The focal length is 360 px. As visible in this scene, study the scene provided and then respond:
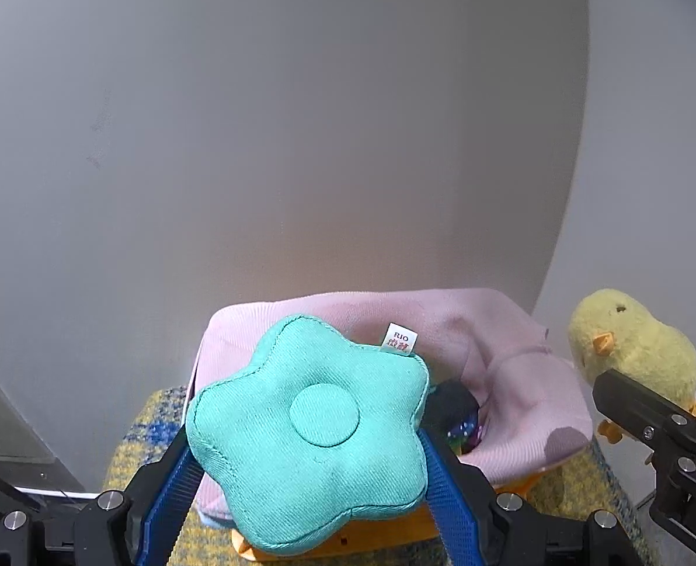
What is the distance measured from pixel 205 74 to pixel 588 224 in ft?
1.584

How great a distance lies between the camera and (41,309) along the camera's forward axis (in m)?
0.346

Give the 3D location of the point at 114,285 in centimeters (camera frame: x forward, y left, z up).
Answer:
(36.2, 27.3, 0.6)

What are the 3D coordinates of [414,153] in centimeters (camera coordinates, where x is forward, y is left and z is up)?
(36.9, -7.3, 14.1)

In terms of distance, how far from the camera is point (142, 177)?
31.3 centimetres

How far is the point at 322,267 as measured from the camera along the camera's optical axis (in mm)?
418

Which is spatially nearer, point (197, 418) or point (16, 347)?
point (197, 418)

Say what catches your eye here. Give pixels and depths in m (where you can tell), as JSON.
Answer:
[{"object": "teal flower-shaped plush", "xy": [309, 433], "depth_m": 0.094}, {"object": "chick", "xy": [634, 351]}, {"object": "orange box", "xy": [372, 534], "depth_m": 0.262}, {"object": "white wall", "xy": [256, 146], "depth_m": 0.330}, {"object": "pink cloth", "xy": [517, 361], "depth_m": 0.274}]

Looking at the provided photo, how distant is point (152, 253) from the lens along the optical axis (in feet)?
1.171

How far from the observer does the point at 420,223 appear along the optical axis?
415 mm

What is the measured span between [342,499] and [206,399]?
0.157 ft

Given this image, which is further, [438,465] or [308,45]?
[308,45]

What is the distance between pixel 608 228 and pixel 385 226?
0.970 ft

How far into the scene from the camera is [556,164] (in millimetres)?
406

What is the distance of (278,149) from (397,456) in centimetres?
31.5

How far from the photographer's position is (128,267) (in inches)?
14.01

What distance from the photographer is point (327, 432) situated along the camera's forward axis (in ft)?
0.310
